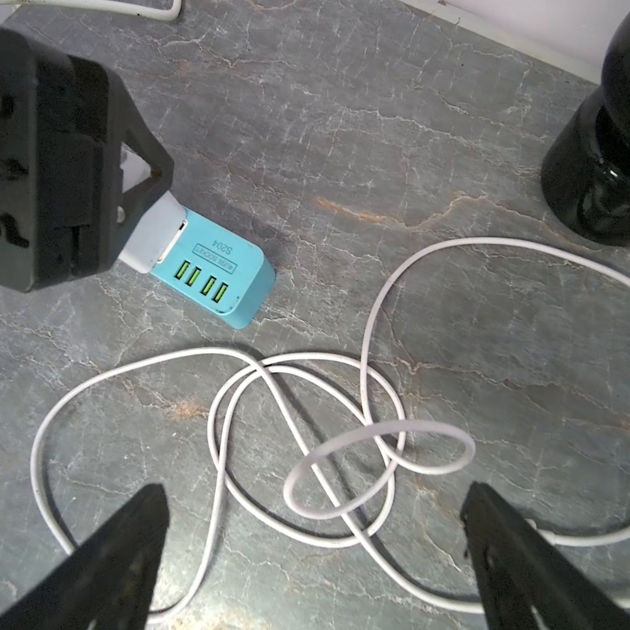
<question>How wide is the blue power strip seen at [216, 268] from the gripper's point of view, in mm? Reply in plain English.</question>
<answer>The width of the blue power strip seen at [216, 268] is 47 mm.</answer>
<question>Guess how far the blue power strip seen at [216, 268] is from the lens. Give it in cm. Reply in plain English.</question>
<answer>Relative to the camera, the blue power strip seen at [216, 268] sits at a depth of 22.2 cm.</answer>
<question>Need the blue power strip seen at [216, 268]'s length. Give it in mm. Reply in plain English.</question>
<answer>The true length of the blue power strip seen at [216, 268], not its pixel size, is 67 mm.</answer>
